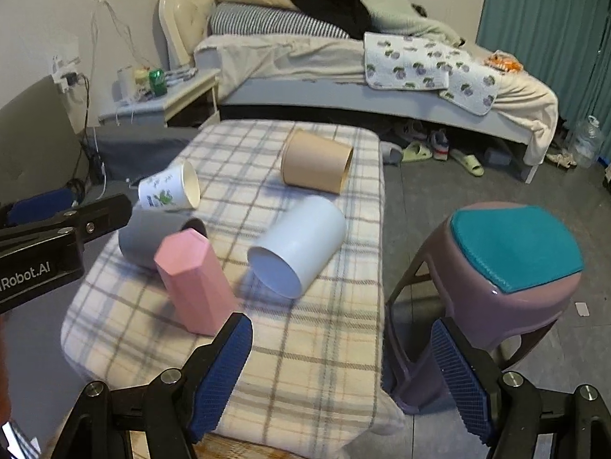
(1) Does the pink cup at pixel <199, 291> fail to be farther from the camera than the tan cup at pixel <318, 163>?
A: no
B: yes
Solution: B
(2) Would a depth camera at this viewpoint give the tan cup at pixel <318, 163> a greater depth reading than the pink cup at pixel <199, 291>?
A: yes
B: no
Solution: A
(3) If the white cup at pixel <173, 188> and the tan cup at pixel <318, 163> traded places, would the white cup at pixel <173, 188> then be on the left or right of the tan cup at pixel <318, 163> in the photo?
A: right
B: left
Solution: A
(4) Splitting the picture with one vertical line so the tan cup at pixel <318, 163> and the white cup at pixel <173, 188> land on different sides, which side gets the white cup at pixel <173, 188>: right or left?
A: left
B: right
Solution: A
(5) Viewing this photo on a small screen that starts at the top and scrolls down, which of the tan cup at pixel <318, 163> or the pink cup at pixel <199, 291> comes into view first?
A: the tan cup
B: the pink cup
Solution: A
